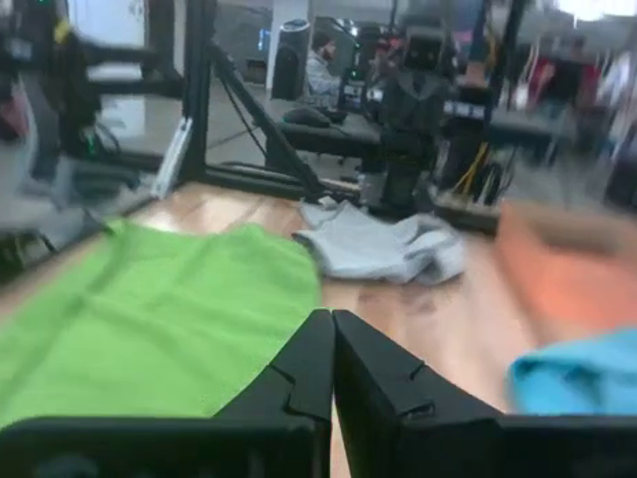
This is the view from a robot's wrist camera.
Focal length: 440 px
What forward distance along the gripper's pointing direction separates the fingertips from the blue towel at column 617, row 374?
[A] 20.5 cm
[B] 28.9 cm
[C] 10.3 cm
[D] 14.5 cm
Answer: A
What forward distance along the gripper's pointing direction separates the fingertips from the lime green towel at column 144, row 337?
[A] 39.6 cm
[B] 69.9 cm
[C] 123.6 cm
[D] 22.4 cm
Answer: D
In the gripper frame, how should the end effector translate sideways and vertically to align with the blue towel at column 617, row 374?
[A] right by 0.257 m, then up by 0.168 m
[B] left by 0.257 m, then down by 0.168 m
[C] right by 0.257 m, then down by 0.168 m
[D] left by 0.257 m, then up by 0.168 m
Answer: C
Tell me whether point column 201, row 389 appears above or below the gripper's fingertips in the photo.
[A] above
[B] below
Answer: B
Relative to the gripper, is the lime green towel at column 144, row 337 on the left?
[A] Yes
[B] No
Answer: A
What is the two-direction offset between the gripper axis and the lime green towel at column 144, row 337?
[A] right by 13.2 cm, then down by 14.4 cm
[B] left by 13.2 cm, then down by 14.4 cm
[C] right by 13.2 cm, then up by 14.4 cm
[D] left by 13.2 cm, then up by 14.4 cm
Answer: B
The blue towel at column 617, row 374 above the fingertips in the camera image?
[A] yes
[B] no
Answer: B
